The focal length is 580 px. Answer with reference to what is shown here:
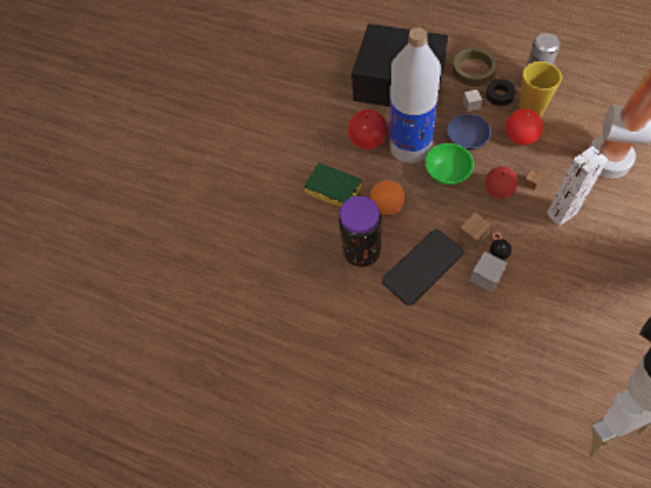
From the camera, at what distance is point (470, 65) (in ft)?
4.27

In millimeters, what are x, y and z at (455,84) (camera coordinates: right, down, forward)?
(295, -362, 1280)

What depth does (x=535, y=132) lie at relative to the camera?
1.14 m

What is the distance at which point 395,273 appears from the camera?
3.527ft

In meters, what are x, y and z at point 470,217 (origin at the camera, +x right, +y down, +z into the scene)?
(0.273, -0.050, 1.075)

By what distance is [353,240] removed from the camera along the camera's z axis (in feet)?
3.27

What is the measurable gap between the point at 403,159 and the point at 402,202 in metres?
0.13

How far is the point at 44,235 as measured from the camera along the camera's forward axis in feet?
3.90

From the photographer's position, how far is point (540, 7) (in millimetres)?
1368

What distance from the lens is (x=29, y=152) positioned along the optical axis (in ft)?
4.23

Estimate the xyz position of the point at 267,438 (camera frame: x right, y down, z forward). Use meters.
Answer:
(-0.093, 0.315, 0.974)

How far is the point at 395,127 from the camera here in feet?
3.66

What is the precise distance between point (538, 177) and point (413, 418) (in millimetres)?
525

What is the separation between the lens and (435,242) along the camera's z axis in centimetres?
109.7
